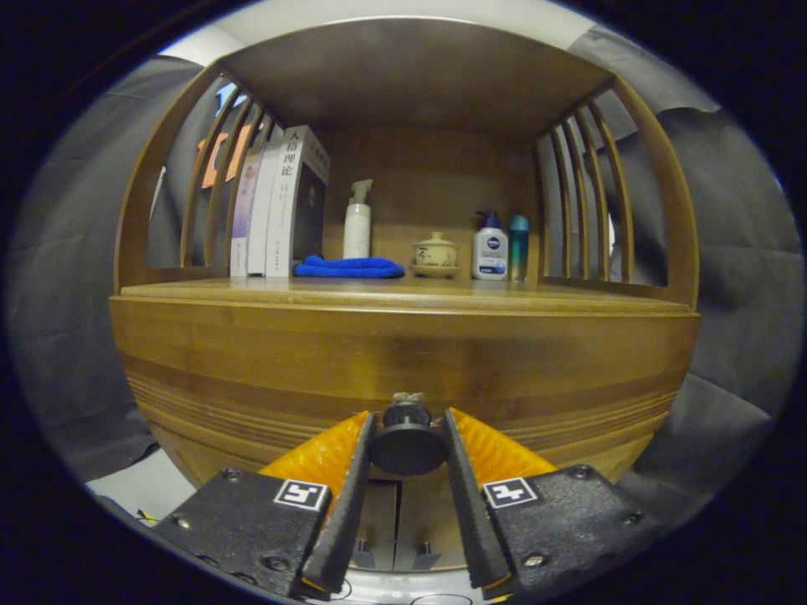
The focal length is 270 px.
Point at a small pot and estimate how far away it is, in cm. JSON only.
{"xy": [433, 250], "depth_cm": 41.0}
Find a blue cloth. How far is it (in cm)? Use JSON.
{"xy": [351, 267], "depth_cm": 34.9}
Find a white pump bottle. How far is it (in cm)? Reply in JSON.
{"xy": [358, 211], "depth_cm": 42.6}
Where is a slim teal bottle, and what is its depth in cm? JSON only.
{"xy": [519, 223], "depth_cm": 45.3}
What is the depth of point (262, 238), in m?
0.322
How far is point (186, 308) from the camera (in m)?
0.135
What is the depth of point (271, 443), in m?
0.148
